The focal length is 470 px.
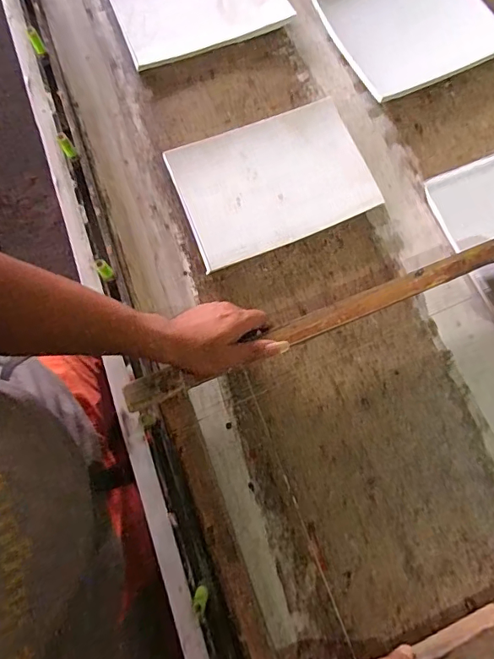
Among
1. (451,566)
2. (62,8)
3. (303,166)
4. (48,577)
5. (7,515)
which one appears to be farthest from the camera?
(62,8)

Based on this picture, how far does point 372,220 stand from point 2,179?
1314mm

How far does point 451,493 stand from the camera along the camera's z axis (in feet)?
1.983

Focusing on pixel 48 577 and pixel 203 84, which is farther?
pixel 203 84

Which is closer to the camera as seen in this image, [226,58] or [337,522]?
[337,522]

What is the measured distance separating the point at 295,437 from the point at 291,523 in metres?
0.094

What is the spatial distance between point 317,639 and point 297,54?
2.596ft

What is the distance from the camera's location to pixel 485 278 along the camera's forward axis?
623 mm

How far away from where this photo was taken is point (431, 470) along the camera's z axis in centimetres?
60.7

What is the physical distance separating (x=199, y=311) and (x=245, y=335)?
0.205ft

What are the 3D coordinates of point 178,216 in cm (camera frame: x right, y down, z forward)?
(-9.8, -16.7, 66.8)

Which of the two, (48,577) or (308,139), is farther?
(308,139)

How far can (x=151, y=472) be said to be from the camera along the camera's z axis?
24.31 inches

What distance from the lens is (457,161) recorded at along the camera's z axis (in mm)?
674

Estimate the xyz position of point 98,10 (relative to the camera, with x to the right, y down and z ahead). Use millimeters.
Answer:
(-247, -530, 715)

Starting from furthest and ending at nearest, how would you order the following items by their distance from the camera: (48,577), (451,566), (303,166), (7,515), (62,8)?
1. (62,8)
2. (303,166)
3. (451,566)
4. (48,577)
5. (7,515)

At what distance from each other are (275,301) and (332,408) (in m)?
0.158

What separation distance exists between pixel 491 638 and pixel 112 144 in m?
0.765

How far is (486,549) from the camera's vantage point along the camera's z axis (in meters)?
0.598

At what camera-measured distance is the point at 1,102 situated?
158.2 cm

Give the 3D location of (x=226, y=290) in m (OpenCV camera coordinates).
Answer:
(-0.027, -0.059, 0.651)

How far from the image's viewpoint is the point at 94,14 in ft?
2.353

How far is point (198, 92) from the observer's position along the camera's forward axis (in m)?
0.696
